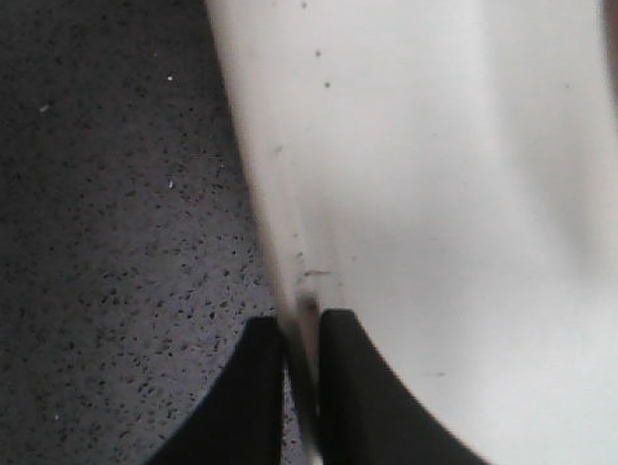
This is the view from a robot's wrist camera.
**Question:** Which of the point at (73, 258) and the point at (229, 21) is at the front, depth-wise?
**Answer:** The nearer one is the point at (229, 21).

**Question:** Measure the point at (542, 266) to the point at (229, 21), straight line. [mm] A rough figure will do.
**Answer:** Just about 83 millimetres.

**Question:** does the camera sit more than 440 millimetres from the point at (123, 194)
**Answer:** no

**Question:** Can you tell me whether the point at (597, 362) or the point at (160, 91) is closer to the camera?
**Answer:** The point at (597, 362) is the nearer one.

